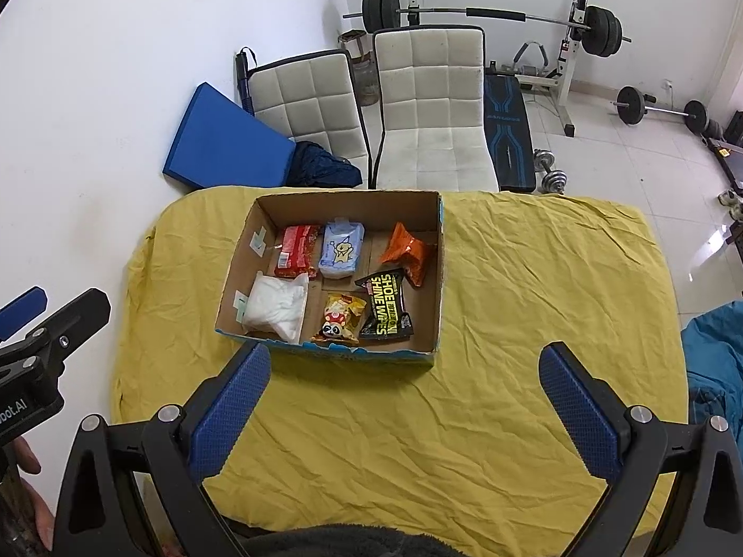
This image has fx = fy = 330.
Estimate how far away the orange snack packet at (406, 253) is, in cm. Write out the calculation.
Physical size ≈ 7.5 cm
Edge pixels: (389, 241), (426, 267)
Apparent size = √((426 − 389)² + (267 − 241)²) = 45 px
Distance = focal length × physical size / apparent size = 330 × 7.5 / 45 = 55.0 cm
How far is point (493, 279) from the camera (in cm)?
55.0
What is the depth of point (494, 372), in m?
0.468
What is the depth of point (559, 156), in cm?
170.5
